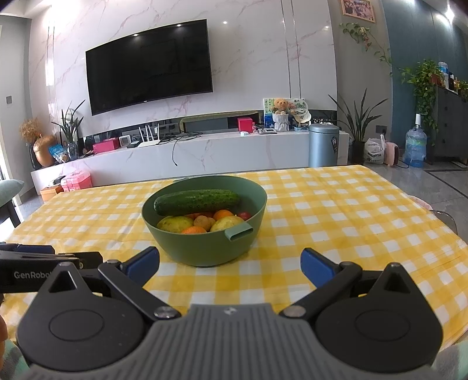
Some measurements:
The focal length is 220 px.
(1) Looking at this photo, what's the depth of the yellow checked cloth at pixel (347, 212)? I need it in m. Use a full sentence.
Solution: The yellow checked cloth at pixel (347, 212) appears at a camera distance of 0.409 m.
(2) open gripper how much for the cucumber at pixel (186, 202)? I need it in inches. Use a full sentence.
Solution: To grasp the cucumber at pixel (186, 202), the gripper must open about 1.4 in.
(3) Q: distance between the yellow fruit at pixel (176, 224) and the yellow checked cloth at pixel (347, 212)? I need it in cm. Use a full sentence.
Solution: The yellow fruit at pixel (176, 224) and the yellow checked cloth at pixel (347, 212) are 33.5 cm apart.
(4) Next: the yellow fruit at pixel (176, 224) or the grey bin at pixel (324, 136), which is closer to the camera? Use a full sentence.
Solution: Of the two, the yellow fruit at pixel (176, 224) and the grey bin at pixel (324, 136), the one nearest the camera is the yellow fruit.
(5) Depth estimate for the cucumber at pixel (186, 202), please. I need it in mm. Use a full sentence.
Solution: The cucumber at pixel (186, 202) sits 328 mm from the camera.
